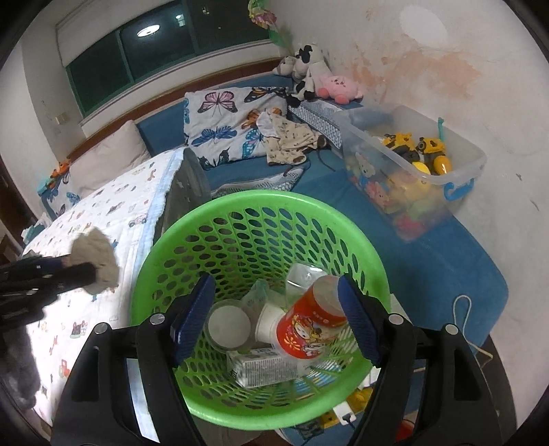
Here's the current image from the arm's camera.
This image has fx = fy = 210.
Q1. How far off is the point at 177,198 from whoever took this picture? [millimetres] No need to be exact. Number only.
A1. 398

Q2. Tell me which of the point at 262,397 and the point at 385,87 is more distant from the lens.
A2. point at 385,87

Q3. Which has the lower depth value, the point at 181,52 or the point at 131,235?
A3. point at 131,235

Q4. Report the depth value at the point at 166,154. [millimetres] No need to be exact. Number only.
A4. 508

